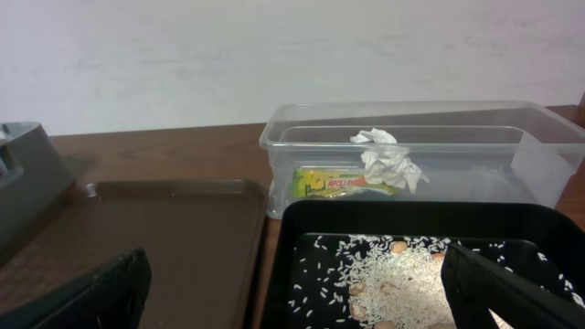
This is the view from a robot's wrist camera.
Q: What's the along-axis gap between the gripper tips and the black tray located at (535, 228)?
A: 172 millimeters
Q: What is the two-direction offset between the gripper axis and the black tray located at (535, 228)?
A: 246 millimeters right; 112 millimeters down
